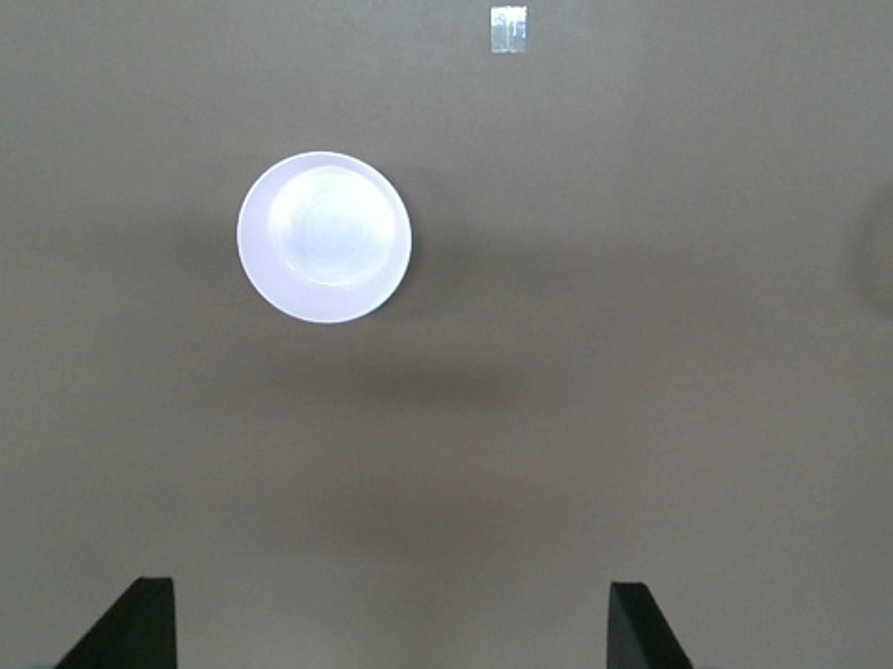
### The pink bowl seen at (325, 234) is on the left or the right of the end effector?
left

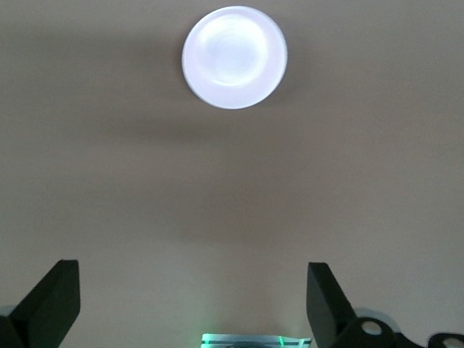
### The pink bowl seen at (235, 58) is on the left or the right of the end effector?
right

